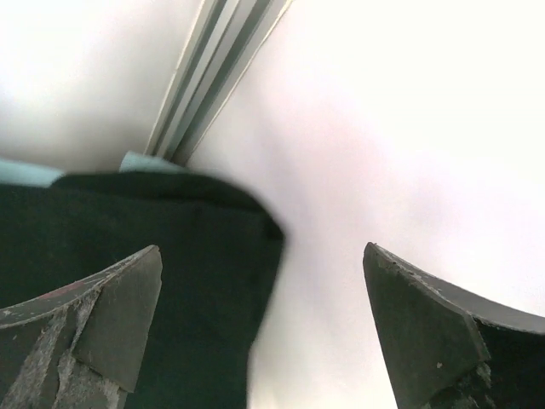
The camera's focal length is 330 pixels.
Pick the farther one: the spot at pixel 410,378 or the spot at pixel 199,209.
The spot at pixel 199,209
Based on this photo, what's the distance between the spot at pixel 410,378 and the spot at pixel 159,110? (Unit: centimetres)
27 centimeters
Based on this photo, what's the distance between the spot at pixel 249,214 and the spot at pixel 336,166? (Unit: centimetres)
11 centimeters
